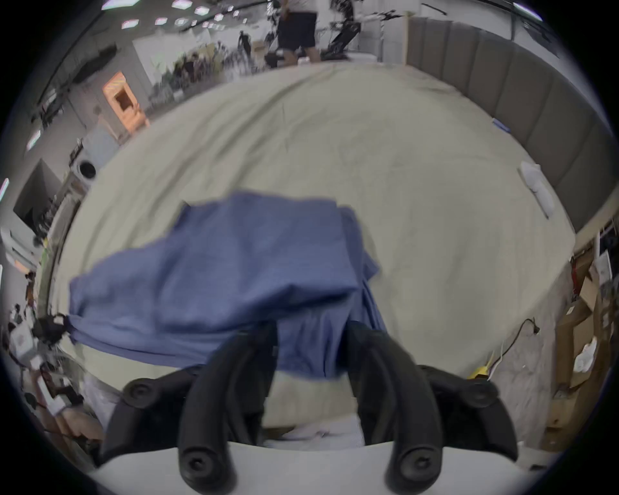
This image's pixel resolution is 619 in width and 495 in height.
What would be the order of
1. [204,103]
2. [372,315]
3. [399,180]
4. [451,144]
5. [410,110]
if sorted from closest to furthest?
[372,315], [399,180], [451,144], [410,110], [204,103]

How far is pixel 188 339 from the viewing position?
0.393 ft

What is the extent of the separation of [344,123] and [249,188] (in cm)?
20.2

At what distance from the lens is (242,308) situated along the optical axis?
11.8cm

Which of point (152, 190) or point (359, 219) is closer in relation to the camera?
point (359, 219)

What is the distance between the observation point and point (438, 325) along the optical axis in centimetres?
13.2

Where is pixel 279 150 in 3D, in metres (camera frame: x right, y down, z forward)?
(-0.045, -0.145, 0.246)

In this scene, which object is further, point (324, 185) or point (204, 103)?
point (204, 103)

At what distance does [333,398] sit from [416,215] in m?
0.199

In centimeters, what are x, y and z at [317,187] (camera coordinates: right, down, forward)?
(1.0, -7.1, 20.8)

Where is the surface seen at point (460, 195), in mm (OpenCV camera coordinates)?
(204, -71, 186)

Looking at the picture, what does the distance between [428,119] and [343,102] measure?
0.189m

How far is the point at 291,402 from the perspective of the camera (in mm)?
118

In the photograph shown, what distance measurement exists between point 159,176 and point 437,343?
1.683 ft

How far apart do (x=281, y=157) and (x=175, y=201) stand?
17.9 cm

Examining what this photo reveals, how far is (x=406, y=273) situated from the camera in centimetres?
15.6

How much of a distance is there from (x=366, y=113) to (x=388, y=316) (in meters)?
0.350

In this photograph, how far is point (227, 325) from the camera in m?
0.117

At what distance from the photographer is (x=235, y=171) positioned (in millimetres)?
236

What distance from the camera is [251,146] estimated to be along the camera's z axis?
0.261m

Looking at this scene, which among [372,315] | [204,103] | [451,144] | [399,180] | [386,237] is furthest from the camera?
[204,103]

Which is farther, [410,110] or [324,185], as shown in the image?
[410,110]

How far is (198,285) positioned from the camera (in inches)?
5.37
